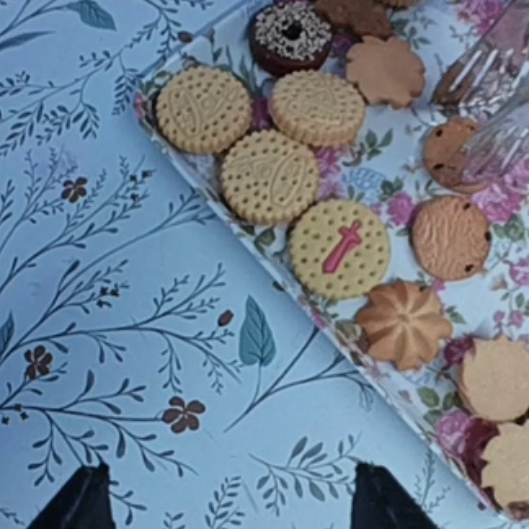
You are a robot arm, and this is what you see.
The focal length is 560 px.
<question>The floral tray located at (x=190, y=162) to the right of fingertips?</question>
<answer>no</answer>
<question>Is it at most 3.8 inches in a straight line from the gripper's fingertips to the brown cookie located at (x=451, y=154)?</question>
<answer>no</answer>
